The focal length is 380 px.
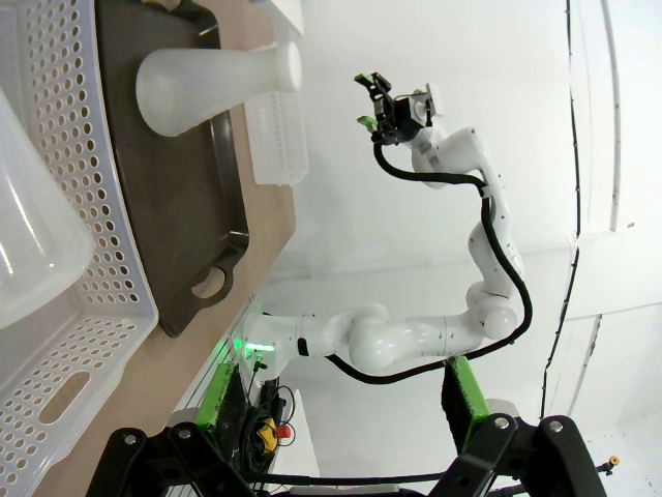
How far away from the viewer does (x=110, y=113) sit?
0.982ft

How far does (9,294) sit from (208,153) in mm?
427

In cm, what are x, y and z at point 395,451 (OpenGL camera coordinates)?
(41.0, -125.1, -212.1)

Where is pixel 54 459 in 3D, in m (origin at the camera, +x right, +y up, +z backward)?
(-0.154, -0.114, -0.144)

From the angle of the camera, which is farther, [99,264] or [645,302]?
[645,302]

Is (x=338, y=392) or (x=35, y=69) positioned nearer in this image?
(x=35, y=69)

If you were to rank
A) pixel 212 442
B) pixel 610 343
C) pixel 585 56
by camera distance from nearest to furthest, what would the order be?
pixel 212 442 < pixel 585 56 < pixel 610 343

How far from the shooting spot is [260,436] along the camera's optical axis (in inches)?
37.82

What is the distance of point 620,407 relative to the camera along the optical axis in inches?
73.63

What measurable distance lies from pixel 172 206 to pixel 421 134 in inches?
21.85

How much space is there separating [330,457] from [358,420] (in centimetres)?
42.3

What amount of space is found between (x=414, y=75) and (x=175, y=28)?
127.8 centimetres

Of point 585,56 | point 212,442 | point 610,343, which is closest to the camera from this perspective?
point 212,442

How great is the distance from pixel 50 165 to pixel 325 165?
59.59 inches

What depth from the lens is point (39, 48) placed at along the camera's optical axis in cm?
18.0

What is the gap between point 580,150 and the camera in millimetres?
1379

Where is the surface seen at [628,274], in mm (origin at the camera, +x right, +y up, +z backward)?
(1560, -111, -1525)

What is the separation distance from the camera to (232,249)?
0.58m

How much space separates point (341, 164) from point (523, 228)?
893 millimetres

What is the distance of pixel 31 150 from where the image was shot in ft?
0.51

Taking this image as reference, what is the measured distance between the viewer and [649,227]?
55.76 inches

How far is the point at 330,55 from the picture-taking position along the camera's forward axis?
148.3 cm

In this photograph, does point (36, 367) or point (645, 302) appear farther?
point (645, 302)
